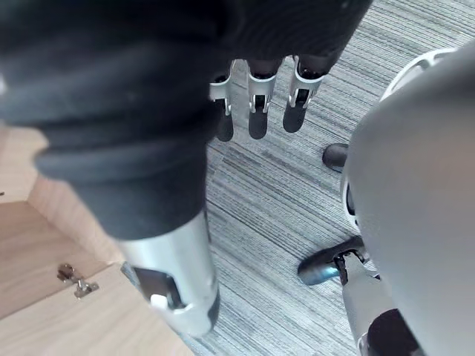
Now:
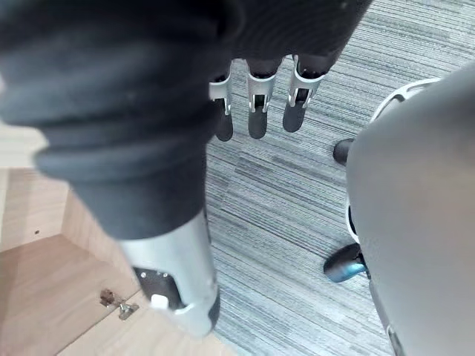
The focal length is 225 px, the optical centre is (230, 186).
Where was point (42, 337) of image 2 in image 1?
out of view
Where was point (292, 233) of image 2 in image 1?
[271, 230]
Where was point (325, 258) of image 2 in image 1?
[300, 259]
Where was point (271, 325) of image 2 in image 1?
[236, 324]
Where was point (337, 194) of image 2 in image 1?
[320, 196]
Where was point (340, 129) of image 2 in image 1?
[331, 132]
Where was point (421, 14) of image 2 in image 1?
[420, 35]
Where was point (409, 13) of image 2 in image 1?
[409, 32]
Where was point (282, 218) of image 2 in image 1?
[263, 214]
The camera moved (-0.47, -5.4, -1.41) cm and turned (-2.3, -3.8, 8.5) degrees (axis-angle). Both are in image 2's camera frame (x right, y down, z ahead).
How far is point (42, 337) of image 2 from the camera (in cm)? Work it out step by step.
Same point in image 1: out of view, so can't triangulate
Depth by eye ≈ 46.2 cm
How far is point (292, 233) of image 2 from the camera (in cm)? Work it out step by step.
Same point in image 1: (271, 230)
Lens distortion: small
With the camera's turn undone = (271, 230) rotated by (2.3, 3.8, -8.5) degrees = (292, 214)
Parallax in y = 214 - 233 = -19 px
Pixels from centre = 214 - 186 = 28 px
Depth = (focal length × move down - pixels from centre × move ahead) / parallax = (225 × (-5.4) - 28 × (-1.41)) / (-19) = (-1215 - (-39.48)) / (-19) = -1175.52 / (-19) = 61.9 cm
